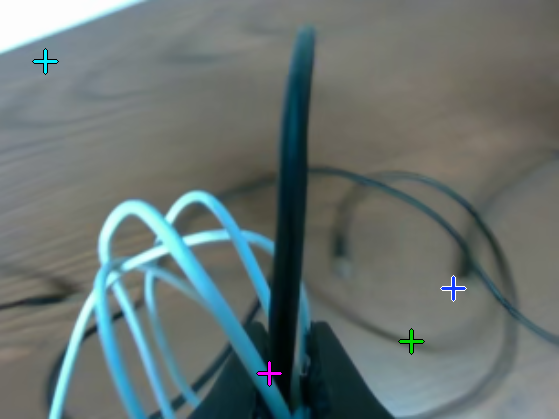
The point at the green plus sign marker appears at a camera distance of 298 mm.
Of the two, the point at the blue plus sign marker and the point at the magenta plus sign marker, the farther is the point at the blue plus sign marker.
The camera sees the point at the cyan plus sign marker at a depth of 432 mm.
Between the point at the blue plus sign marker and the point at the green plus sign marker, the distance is 57 mm.
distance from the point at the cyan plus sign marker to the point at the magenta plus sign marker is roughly 489 mm
